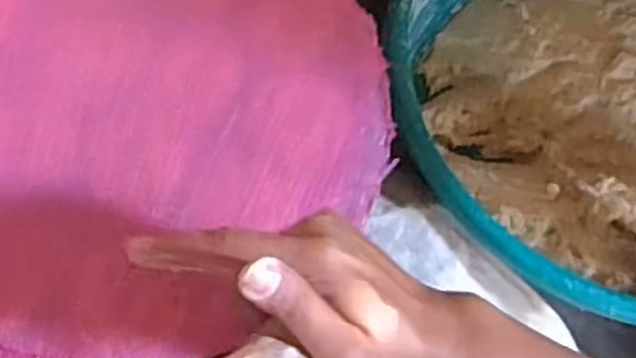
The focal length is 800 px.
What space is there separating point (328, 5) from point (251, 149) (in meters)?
0.125

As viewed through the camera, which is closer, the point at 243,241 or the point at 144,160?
the point at 243,241

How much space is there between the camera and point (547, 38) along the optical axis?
31.41 inches

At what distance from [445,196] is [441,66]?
24.0 cm

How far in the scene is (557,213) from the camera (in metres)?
0.708

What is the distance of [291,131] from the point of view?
52.4 cm

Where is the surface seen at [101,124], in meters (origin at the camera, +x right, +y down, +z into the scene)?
(-0.142, -0.035, 0.513)

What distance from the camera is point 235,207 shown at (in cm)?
49.7

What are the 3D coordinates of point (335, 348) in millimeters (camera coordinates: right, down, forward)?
(7, 71, 345)

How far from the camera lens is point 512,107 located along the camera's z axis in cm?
81.2

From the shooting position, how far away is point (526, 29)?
2.652 ft

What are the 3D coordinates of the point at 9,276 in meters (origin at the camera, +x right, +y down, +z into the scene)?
(-0.185, 0.059, 0.469)

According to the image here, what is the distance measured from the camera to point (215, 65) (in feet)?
1.764

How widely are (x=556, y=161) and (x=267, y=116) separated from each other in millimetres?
342

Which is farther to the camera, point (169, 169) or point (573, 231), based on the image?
point (573, 231)

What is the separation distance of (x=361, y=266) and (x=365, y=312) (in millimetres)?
24

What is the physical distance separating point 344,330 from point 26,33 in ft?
1.077

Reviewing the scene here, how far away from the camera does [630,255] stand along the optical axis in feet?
2.287

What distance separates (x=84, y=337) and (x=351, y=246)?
0.183 m

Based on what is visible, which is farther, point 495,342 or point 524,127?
point 524,127

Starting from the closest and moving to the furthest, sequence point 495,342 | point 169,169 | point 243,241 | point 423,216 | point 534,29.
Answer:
point 243,241 < point 495,342 < point 169,169 < point 423,216 < point 534,29

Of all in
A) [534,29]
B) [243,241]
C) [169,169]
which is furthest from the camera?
[534,29]

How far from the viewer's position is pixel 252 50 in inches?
21.45
